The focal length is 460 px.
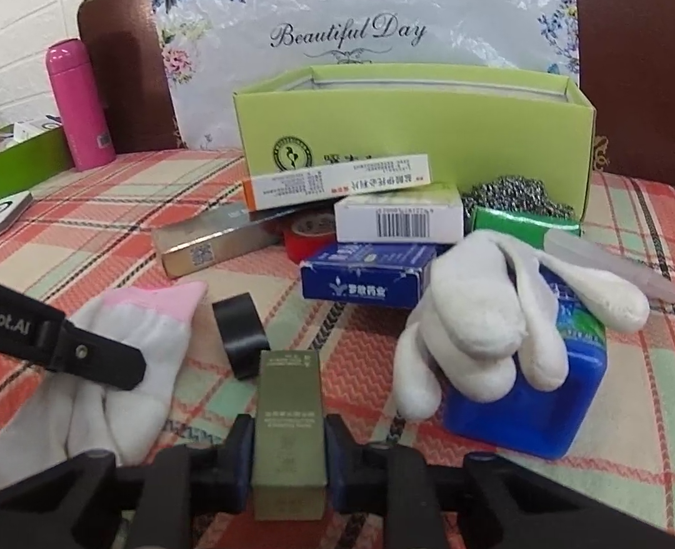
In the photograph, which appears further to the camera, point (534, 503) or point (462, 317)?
point (462, 317)

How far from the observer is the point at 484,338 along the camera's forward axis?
10.3cm

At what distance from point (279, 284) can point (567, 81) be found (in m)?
0.348

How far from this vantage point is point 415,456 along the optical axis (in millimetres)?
90

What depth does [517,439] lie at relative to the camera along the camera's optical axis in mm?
162

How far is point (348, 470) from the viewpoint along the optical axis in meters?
0.097

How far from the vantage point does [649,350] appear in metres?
0.207

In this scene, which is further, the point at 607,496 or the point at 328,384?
the point at 328,384

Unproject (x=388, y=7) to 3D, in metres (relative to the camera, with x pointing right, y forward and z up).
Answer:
(0.059, 0.422, 0.275)

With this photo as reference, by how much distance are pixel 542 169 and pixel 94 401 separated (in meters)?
0.307

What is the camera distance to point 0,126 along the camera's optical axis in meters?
0.734

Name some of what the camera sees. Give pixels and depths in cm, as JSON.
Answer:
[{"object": "olive-green box", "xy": [289, 401], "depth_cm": 13.2}, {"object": "blue container", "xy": [529, 401], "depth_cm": 15.3}]

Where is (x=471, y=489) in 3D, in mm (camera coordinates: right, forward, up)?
(27, 82, -41)

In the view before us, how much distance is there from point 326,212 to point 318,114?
9.2 cm

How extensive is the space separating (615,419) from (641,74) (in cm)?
37.3

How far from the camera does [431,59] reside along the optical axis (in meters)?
0.436

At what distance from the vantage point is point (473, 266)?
137 millimetres
